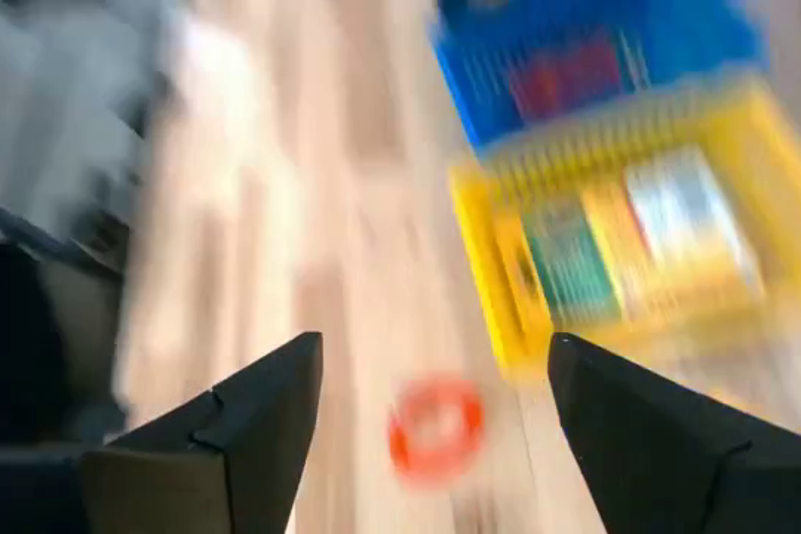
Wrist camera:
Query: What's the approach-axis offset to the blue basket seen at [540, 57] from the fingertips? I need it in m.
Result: Roughly 0.268 m.
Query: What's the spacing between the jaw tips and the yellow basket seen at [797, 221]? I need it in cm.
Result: It measures 20.8 cm.
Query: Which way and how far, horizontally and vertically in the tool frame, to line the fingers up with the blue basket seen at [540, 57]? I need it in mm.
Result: Shift 93 mm right and 76 mm up.
